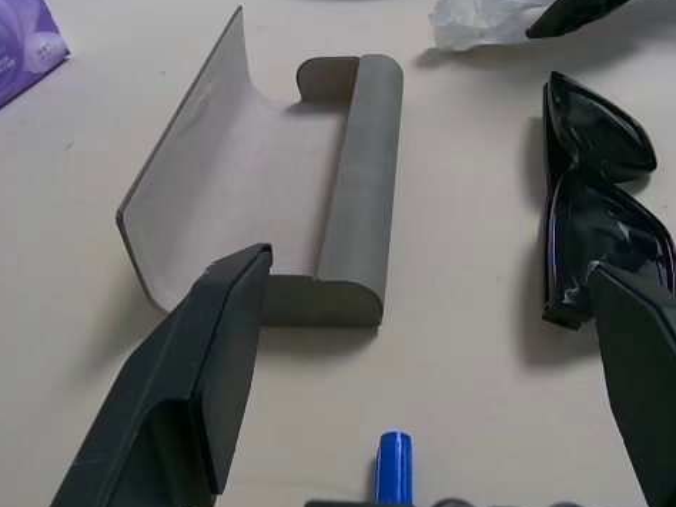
From the look of it, the spot at <113, 439> is 0.074 meters from the camera.
The distance between the camera and the spot at <32, 61> comes out to 0.364 meters.
From where the picture was taken, the spot at <422, 124> is about 0.293 meters away.
In this image, the depth of the spot at <569, 107> is roughly 0.254 meters.
The distance between the camera and the spot at <378, 272> comes out to 0.203 meters.
Depth-wise, of the spot at <536, 126> and the spot at <474, 416>, the nearer is the spot at <474, 416>.
